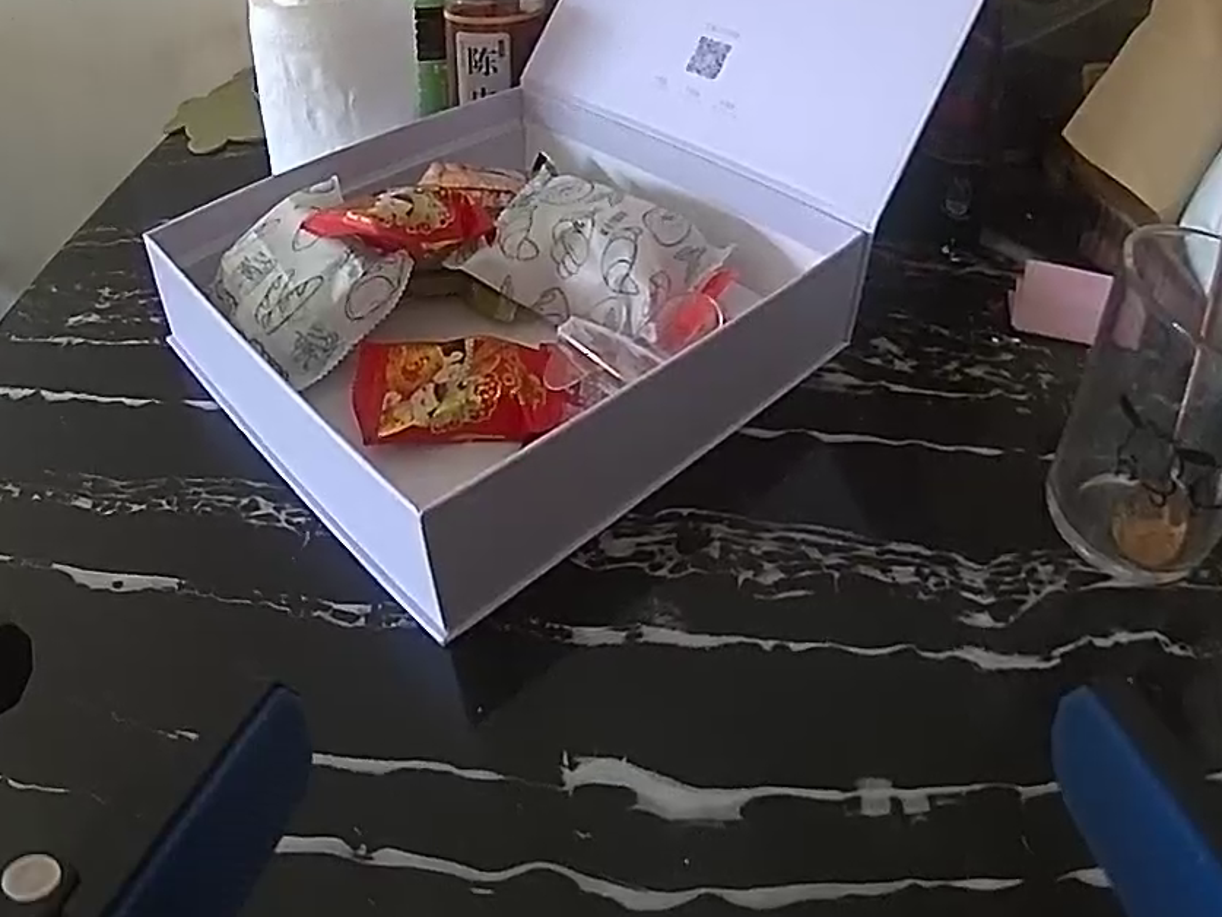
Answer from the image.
Need to know how long the red snack packet near (482, 383) is before moving on. Tell me briefly.
Answer: I'd say 7.7 centimetres.
Estimate depth: the red snack packet near (482, 383). Tell me briefly.
Answer: Close to 32.5 centimetres.
